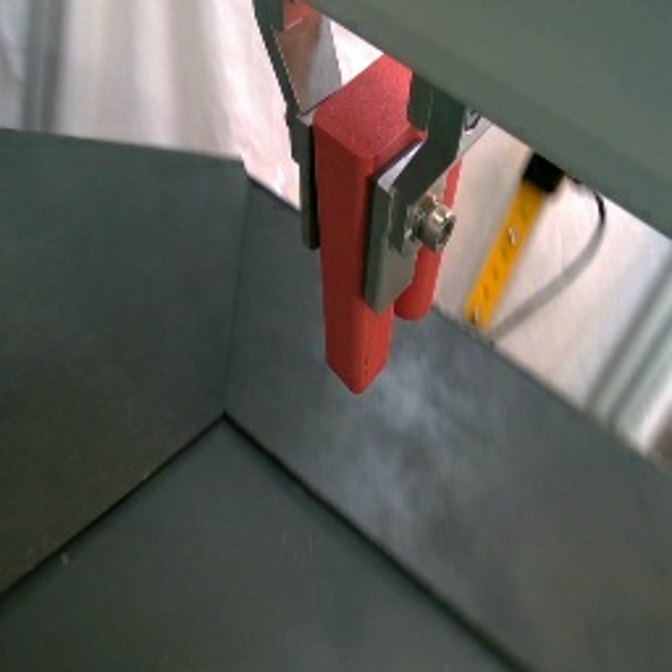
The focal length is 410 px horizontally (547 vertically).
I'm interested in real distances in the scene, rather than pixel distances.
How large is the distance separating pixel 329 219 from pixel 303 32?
0.040 metres

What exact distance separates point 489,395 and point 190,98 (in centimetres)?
56.6

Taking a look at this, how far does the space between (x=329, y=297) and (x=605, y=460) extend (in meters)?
0.396

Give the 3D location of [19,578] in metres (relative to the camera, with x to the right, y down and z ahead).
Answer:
(-0.185, 0.108, 0.243)

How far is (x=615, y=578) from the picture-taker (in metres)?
0.378

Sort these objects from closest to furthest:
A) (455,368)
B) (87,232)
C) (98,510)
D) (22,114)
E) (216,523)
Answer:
(98,510) < (87,232) < (216,523) < (455,368) < (22,114)

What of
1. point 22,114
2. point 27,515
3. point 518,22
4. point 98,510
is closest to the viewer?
point 518,22

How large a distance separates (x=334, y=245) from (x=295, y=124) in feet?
0.099

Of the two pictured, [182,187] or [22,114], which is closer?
[182,187]

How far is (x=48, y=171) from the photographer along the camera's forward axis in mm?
291

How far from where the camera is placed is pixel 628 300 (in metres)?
0.478

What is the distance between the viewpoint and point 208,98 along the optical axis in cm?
64.5

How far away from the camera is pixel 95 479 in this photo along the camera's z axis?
0.958 feet

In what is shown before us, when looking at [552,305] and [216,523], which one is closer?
[216,523]

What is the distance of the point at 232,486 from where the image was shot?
37.2 centimetres

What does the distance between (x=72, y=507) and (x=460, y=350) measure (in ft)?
1.211

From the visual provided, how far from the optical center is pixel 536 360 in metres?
0.525

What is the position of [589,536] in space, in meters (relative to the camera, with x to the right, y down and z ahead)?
(0.250, 0.142, 0.389)

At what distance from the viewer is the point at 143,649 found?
252 mm

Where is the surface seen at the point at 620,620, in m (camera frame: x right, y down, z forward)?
(0.264, 0.191, 0.368)

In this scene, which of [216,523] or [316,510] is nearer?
[216,523]

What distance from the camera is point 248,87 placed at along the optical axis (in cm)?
61.7

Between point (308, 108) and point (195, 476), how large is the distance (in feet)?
0.994
